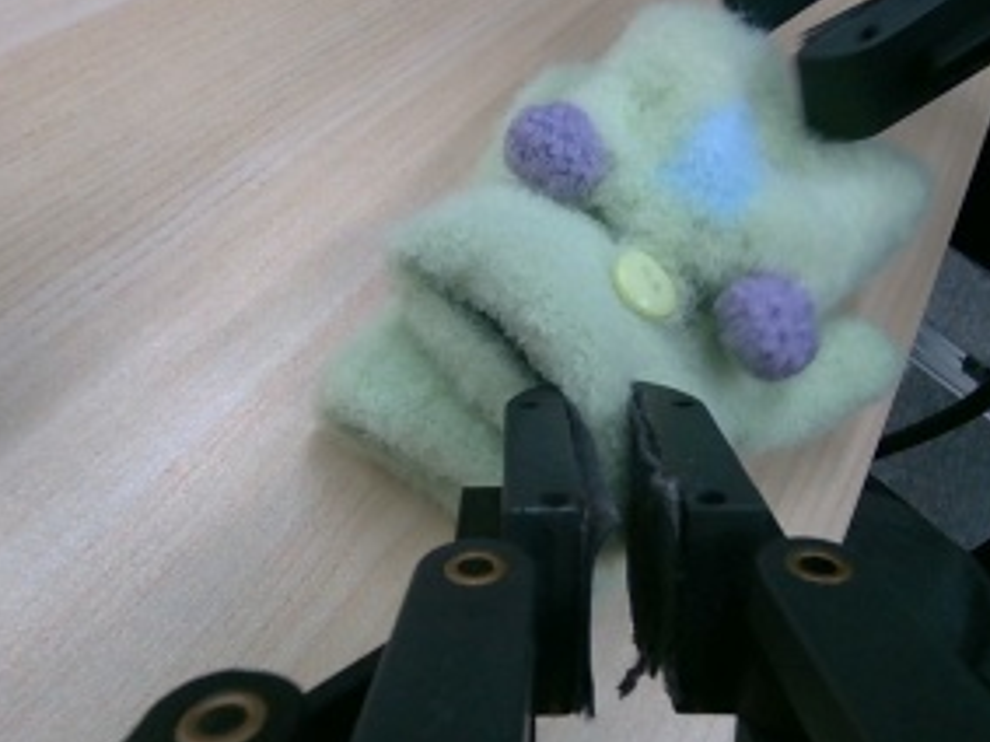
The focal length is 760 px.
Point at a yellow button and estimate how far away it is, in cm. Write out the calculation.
Pixel: (648, 295)
Edge pixels: (618, 259), (670, 311)
Size in the image = √((670 - 618)² + (311 - 259)²) = 74 px
Physical size ≈ 1.1 cm
Depth = focal length · physical size / size in the image = 760 · 1.1 / 74 = 11.3 cm
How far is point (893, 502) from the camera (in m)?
0.293
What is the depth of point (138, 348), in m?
0.126
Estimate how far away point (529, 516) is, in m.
0.067
